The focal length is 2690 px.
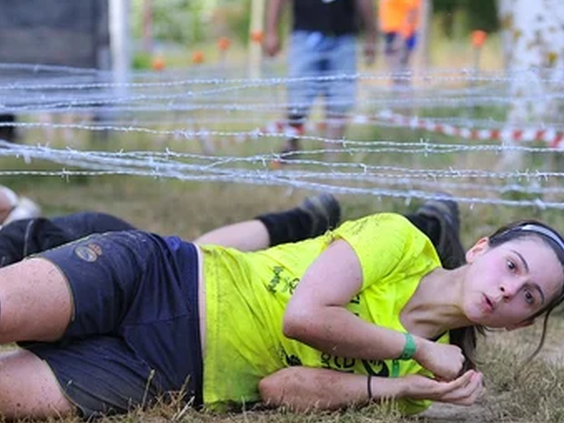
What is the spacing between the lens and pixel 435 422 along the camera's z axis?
7.81 metres

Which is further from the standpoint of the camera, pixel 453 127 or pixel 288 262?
pixel 453 127

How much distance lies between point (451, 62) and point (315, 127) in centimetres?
2105

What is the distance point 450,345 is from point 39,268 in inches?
48.0

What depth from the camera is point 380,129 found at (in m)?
20.0

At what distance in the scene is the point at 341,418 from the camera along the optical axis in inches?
294

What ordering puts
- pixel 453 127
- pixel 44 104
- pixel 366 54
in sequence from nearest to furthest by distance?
pixel 44 104, pixel 453 127, pixel 366 54

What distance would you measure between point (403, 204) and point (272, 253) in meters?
6.10

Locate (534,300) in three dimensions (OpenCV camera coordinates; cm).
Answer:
(68, 24, 720)

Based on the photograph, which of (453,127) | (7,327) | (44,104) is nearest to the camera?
(7,327)

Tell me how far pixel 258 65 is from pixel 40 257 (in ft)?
39.1

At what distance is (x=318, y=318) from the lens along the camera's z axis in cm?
710

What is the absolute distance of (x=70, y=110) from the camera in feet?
36.8

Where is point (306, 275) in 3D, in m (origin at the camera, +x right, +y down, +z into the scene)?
(0.07, 0.17, 7.25)

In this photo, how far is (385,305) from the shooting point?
7.47m

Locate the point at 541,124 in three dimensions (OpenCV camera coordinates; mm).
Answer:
(1561, -525, 16227)

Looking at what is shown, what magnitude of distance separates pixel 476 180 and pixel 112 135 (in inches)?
225

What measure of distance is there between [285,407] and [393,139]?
1166 centimetres

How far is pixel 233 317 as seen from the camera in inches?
295

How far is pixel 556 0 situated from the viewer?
16.3 metres

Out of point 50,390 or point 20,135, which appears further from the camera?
point 20,135

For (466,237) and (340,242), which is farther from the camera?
(466,237)

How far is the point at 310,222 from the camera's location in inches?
416
